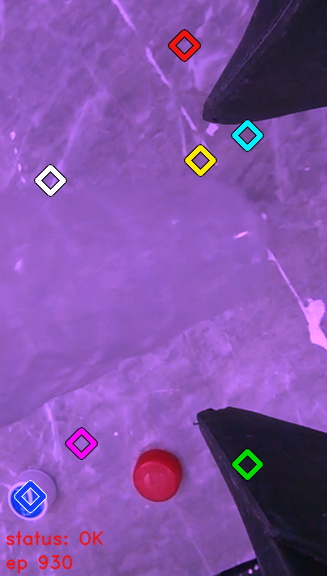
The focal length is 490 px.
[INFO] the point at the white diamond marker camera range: 30.9 cm
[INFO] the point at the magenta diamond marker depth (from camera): 34.3 cm
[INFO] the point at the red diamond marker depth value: 27.9 cm
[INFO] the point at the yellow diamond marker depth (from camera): 29.1 cm
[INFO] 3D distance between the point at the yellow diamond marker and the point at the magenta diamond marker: 20.7 cm
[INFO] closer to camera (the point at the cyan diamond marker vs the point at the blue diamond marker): the point at the cyan diamond marker
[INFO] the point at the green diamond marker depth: 11.7 cm
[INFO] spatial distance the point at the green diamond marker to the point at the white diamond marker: 24.0 cm
